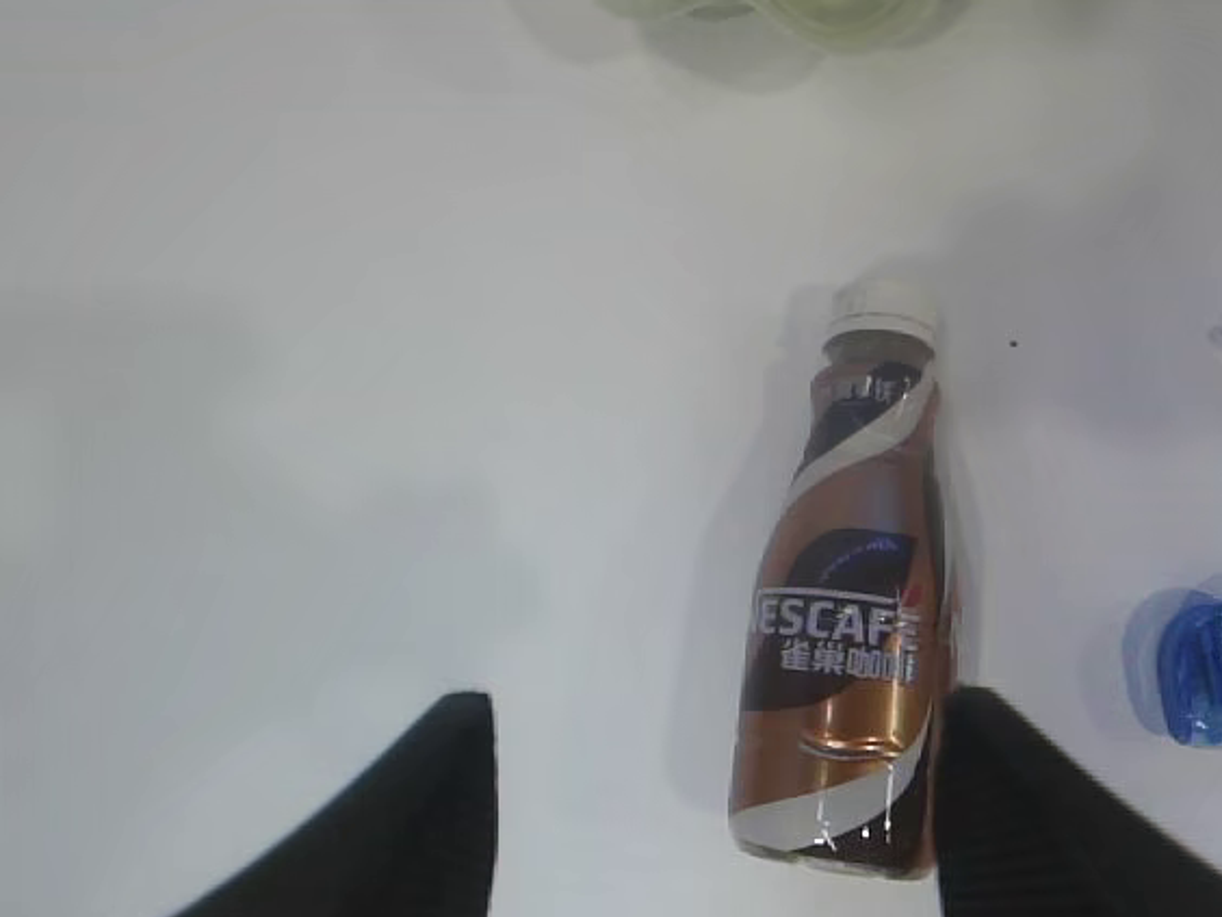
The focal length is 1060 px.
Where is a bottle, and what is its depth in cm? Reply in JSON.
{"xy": [850, 644], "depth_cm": 27.1}
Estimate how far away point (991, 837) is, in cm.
9.9
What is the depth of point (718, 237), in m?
0.35
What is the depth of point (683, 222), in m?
0.36
